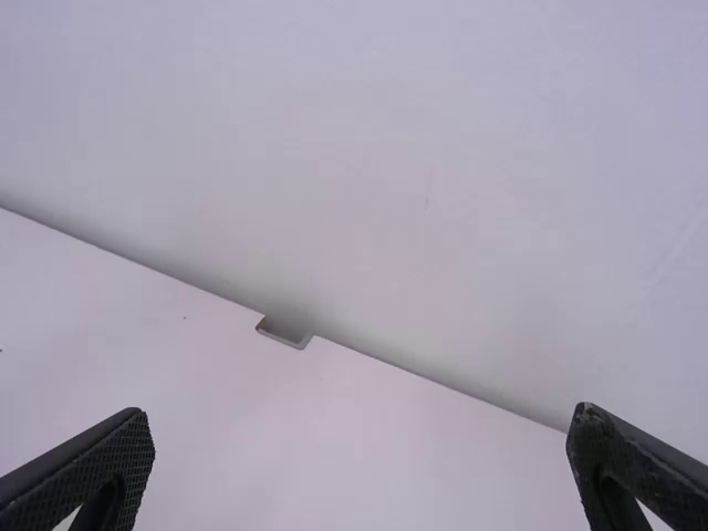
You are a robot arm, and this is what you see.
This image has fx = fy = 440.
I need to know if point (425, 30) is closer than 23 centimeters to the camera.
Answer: No.
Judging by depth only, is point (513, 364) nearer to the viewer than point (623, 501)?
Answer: No.
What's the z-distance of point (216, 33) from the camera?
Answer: 40.1 centimeters.
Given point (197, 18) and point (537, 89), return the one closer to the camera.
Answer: Point (537, 89).
